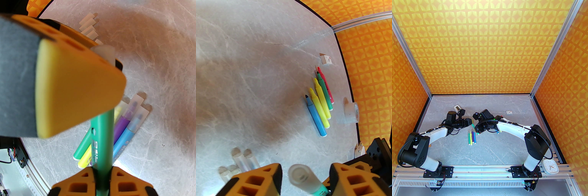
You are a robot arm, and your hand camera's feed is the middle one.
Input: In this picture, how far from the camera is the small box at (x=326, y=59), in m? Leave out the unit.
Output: 0.407
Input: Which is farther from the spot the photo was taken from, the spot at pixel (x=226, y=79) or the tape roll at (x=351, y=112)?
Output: tape roll at (x=351, y=112)
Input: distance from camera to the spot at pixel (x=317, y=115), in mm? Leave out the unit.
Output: 300
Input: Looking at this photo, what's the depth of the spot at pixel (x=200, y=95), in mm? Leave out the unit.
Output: 127
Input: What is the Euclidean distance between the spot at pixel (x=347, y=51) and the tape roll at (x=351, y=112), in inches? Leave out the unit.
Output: 16.1
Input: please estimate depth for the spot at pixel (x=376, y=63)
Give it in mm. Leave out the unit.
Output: 593
